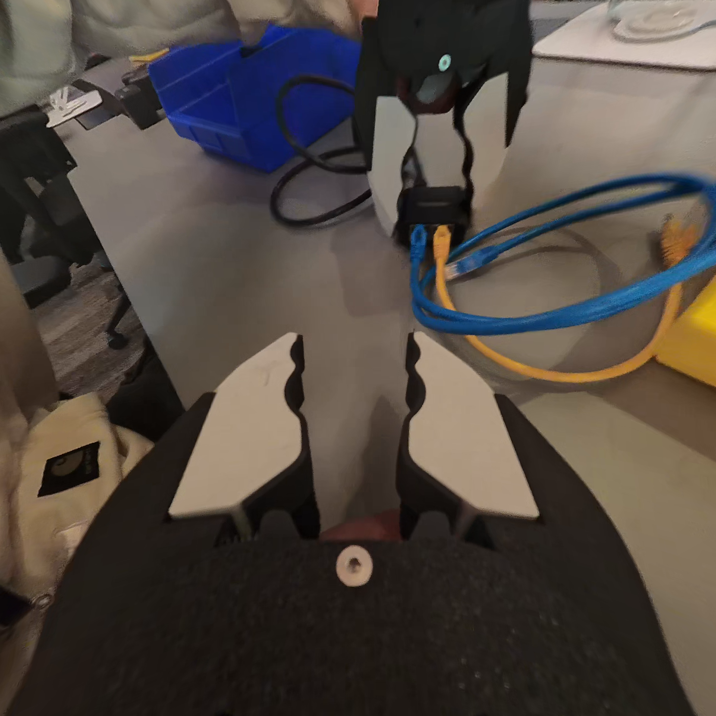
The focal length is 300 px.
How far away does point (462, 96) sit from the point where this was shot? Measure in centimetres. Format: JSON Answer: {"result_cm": 19.1}
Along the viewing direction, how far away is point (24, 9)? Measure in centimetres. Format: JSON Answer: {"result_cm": 20.2}
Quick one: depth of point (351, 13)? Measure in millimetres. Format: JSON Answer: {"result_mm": 205}
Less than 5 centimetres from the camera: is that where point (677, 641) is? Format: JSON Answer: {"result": false}
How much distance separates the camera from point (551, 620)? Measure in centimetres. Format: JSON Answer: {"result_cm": 4.4}
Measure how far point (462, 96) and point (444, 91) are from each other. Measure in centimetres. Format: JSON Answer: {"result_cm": 1.2}
